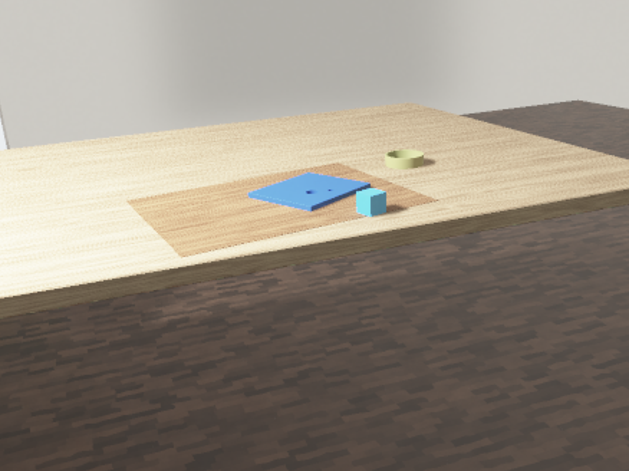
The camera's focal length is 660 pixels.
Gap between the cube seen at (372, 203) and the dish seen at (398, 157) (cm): 23.7
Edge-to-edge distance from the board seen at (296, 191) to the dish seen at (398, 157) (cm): 12.7
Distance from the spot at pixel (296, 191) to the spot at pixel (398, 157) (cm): 28.8
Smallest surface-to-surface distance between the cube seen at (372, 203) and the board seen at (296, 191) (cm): 6.1
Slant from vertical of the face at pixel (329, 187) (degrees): 90
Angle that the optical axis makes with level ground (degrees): 20
